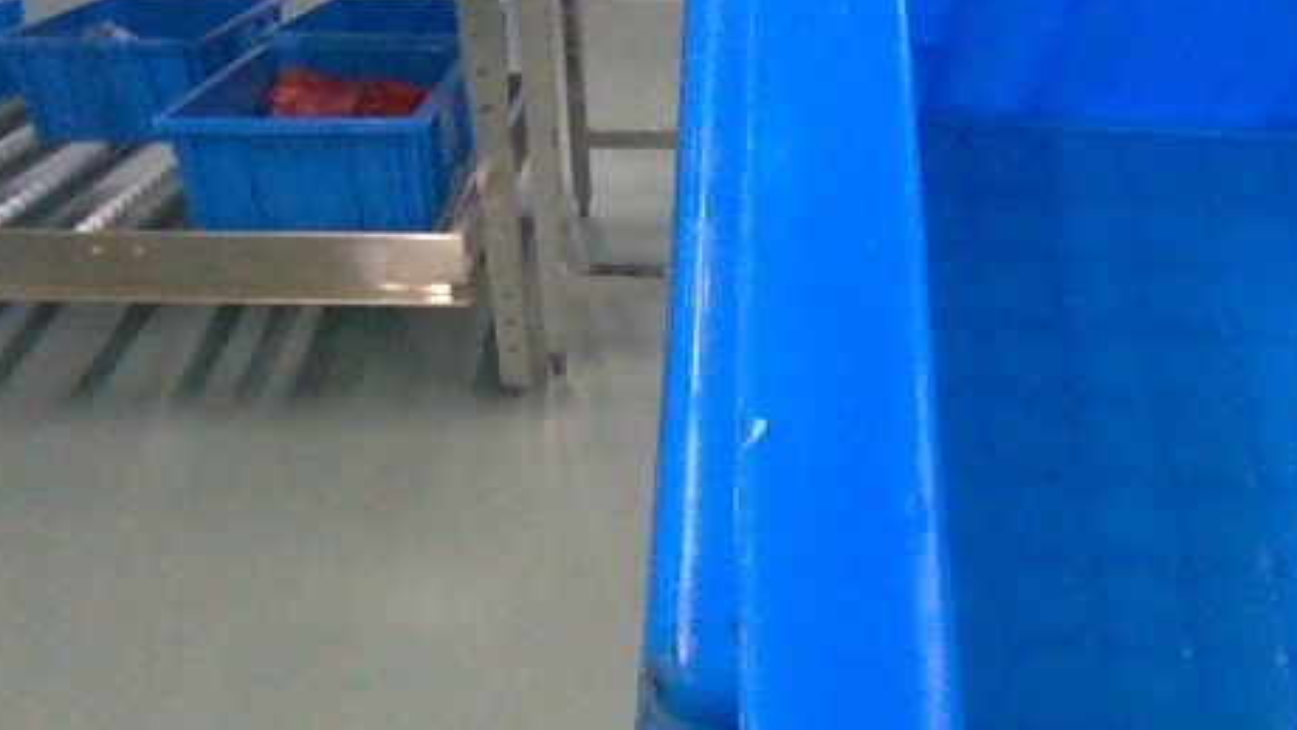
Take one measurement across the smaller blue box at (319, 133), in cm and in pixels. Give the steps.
Real size ~ 36.6 cm
Edges: (162, 133), (460, 133)
Size in the image = 460 - 162 = 298 px
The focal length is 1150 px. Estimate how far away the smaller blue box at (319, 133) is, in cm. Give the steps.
Depth = focal length * real size / size in the image = 1150 * 36.6 / 298 = 141.2 cm
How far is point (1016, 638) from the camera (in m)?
0.251
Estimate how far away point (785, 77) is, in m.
0.103
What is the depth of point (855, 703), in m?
0.079
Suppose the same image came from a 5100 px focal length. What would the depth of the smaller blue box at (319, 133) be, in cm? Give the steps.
Depth = focal length * real size / size in the image = 5100 * 36.6 / 298 = 626.4 cm
